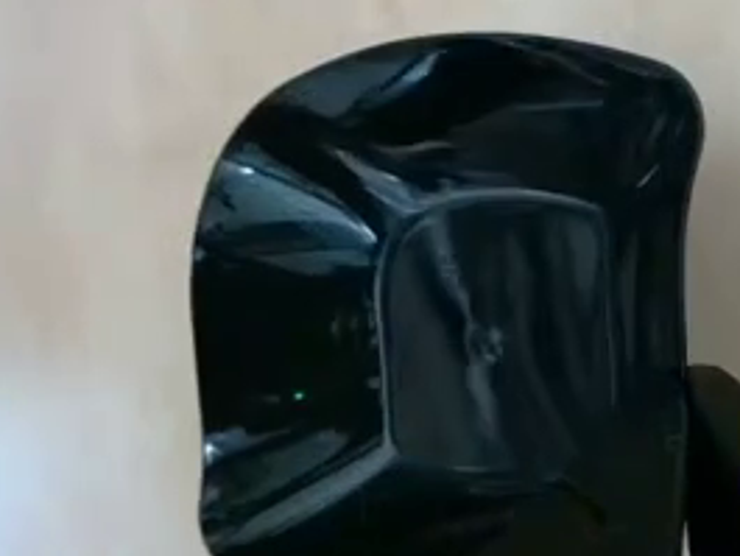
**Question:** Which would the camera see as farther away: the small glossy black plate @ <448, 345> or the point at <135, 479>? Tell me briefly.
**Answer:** the point at <135, 479>

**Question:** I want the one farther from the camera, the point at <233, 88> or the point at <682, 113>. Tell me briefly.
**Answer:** The point at <233, 88>, I'd say.

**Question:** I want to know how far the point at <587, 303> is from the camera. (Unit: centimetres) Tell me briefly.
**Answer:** Estimated at 10.8 cm.

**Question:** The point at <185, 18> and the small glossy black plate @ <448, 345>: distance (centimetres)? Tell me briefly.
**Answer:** Roughly 11.8 cm in a straight line.

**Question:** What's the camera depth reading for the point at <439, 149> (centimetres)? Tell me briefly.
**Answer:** It's roughly 11.5 cm from the lens.

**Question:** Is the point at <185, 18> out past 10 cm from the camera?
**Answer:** yes

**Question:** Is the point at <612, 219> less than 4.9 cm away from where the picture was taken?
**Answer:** no

